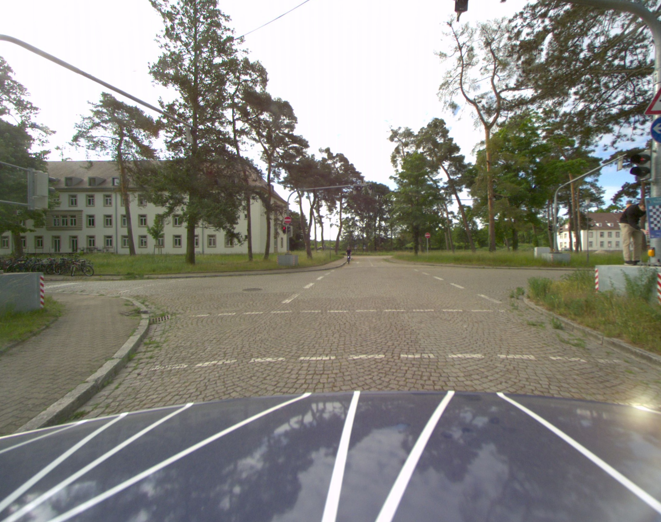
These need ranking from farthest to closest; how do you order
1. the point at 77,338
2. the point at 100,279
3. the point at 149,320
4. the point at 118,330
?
the point at 100,279 > the point at 149,320 > the point at 118,330 > the point at 77,338

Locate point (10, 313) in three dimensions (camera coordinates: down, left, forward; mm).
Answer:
(1065, 6481, 6467)

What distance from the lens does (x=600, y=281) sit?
5.80 meters

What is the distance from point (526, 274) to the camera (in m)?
16.6

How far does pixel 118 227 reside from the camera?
5082 centimetres

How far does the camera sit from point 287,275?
1827cm

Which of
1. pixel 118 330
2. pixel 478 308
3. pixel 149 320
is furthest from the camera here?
pixel 149 320

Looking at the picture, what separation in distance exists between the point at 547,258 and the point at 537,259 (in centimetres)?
80

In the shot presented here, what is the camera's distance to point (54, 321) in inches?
281

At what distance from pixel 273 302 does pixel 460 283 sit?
881 cm

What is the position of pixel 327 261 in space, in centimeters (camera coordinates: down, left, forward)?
(1, 7, 3182)

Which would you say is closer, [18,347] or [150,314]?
[18,347]

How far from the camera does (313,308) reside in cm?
811

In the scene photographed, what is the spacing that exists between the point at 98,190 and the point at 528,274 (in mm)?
62758

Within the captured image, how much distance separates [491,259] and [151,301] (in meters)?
25.0

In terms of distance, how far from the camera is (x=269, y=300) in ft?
31.6

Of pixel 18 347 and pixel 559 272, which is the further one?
pixel 559 272

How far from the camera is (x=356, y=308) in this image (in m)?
7.84

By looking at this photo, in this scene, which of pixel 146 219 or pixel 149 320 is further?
pixel 146 219

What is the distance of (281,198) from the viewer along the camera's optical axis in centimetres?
5680

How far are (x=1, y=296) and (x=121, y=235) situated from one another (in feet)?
173

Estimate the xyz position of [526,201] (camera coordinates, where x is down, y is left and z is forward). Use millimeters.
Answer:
(-7788, -26089, 34049)

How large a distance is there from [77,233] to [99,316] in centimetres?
5727
